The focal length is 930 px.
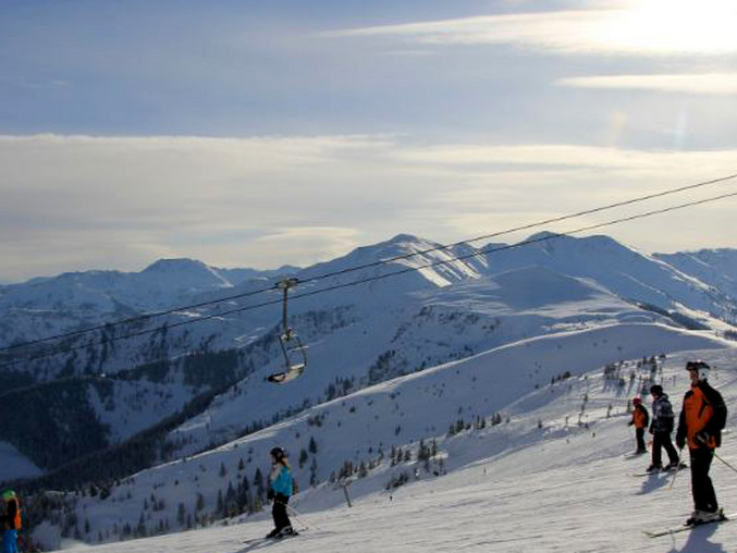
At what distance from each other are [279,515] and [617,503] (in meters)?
8.05

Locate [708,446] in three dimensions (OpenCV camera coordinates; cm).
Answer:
(528, 265, 1439)

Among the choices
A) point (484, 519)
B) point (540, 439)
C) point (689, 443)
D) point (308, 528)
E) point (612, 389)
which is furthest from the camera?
point (612, 389)

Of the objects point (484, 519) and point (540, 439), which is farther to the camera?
point (540, 439)

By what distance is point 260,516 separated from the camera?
61374mm

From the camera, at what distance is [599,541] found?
14.8 metres

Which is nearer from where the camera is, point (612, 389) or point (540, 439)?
point (540, 439)

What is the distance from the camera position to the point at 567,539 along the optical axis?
1556 cm

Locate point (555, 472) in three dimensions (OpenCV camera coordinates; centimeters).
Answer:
(585, 612, 2895)

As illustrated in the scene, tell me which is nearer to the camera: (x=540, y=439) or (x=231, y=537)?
(x=231, y=537)

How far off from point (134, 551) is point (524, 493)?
400 inches

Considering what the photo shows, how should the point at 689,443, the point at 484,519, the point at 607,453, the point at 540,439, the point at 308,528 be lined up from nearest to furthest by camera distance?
the point at 689,443
the point at 484,519
the point at 308,528
the point at 607,453
the point at 540,439

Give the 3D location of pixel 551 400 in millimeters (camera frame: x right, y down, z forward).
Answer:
(14084, 9491, 71266)

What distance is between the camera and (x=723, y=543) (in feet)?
42.5

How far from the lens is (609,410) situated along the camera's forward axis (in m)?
57.3

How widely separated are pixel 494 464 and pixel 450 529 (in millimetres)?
25854

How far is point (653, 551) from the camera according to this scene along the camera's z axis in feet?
43.7

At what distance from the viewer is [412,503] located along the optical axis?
2605cm

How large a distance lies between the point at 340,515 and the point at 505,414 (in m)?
46.6

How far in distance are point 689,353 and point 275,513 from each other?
58.2 meters

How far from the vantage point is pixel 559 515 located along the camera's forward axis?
61.7 feet

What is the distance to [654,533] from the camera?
14612mm

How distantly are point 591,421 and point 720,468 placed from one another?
3257cm
